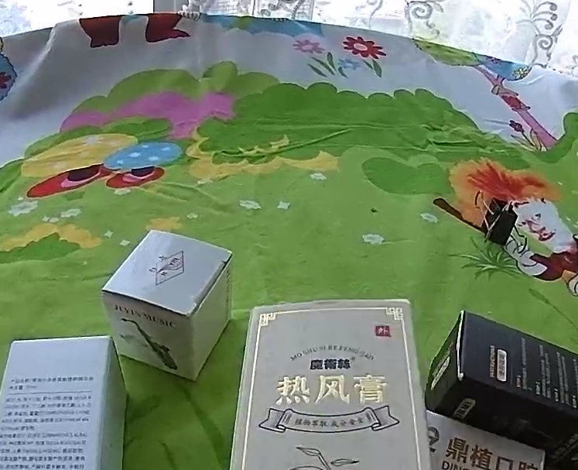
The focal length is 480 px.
distance camera to the point at (361, 83): 444 millimetres
the point at (559, 47) distance from viewpoint: 572 millimetres
distance the point at (36, 460) to the point at (437, 190): 307 millimetres
nearer of the point at (36, 460) and the point at (457, 129): The point at (36, 460)
